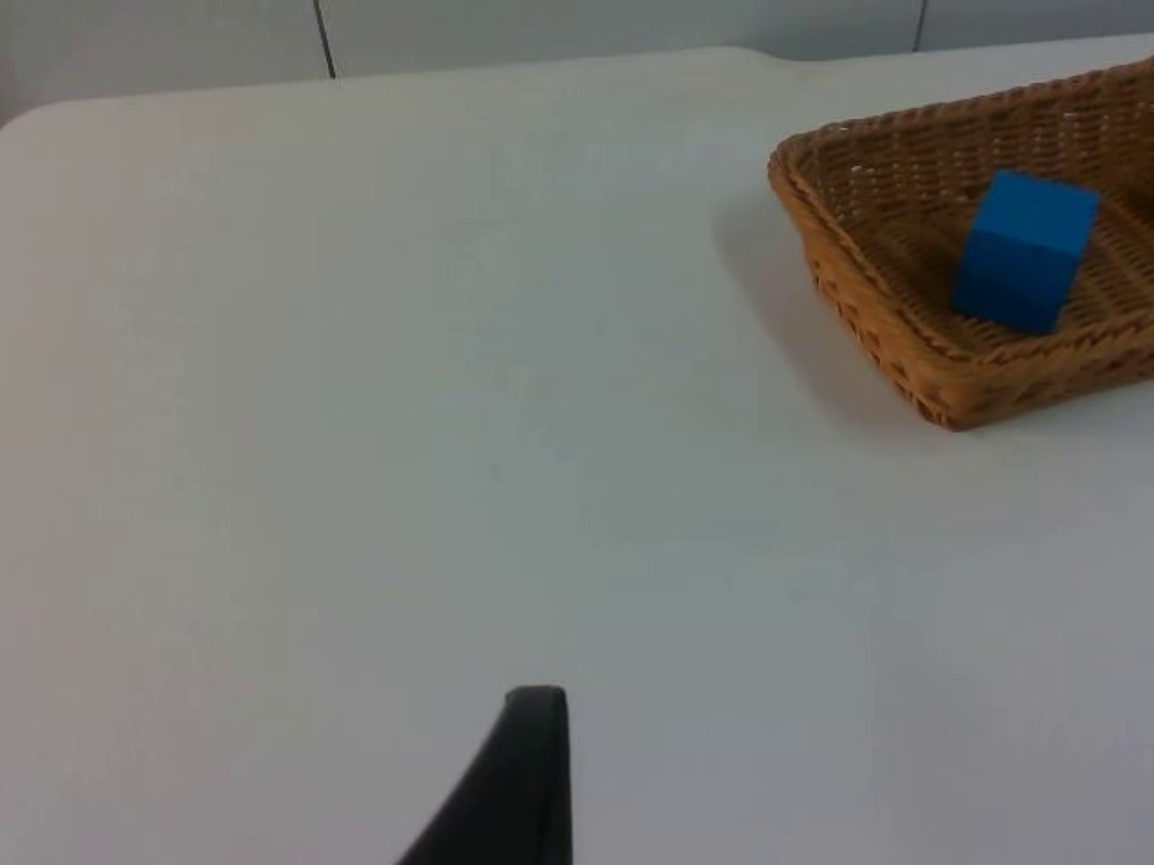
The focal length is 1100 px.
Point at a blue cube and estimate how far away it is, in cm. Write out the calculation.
Position in the image: (1028, 242)
Edges: (1003, 323), (1046, 180)
Size in the image = √((1046 − 1003)² + (323 − 180)²) = 149 px
Real size ≈ 6.9 cm
Distance from the camera = focal length × real size ÷ size in the image = 1100 × 6.9 ÷ 149 = 50.9 cm
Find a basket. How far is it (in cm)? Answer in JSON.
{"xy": [879, 193], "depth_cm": 59.2}
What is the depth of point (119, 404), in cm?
54.7
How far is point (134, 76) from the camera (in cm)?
72.3
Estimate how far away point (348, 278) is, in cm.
60.5
